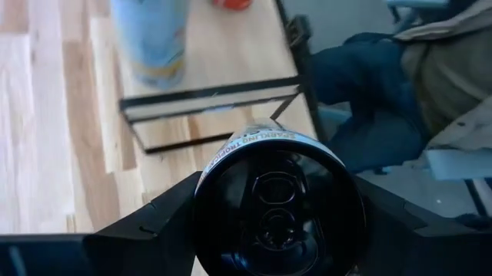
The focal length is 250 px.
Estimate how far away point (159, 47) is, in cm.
20.4
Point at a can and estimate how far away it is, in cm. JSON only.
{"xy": [149, 19], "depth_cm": 17.1}
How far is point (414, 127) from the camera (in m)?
0.740
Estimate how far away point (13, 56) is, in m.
0.381
